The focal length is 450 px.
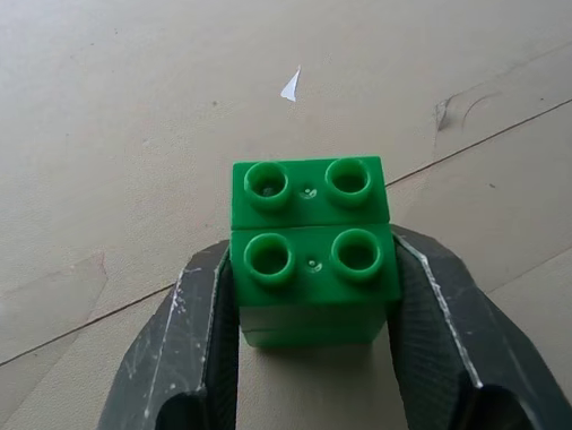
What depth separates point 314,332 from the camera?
0.10m

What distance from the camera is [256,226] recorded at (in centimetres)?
9.1

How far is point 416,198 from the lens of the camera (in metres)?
0.13

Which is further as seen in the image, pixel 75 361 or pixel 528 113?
pixel 528 113

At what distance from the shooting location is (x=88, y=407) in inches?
4.25

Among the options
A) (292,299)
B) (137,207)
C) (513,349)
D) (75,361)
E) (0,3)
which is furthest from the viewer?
(0,3)

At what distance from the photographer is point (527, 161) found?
5.32 inches

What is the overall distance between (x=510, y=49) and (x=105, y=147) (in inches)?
5.70

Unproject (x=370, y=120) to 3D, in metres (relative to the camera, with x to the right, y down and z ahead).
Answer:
(0.027, -0.031, 0.147)

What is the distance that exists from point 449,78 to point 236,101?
0.240ft

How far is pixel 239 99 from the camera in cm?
15.7

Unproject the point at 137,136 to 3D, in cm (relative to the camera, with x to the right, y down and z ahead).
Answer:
(-5.1, -2.7, 15.2)

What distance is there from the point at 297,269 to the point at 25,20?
7.49 inches

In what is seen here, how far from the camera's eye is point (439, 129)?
0.14 metres

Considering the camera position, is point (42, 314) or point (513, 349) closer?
point (513, 349)

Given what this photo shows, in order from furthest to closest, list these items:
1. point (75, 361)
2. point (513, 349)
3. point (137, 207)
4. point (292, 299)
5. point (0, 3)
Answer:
point (0, 3) → point (137, 207) → point (75, 361) → point (292, 299) → point (513, 349)

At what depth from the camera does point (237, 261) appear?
0.289 feet

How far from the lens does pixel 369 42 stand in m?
0.17

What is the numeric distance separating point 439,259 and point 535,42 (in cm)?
12.1

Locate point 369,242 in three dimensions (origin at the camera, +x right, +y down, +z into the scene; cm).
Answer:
(1.6, 0.5, 8.5)

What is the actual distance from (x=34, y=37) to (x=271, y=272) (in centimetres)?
17.0

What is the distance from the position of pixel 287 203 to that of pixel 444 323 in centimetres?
4.0

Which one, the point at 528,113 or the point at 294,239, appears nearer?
the point at 294,239
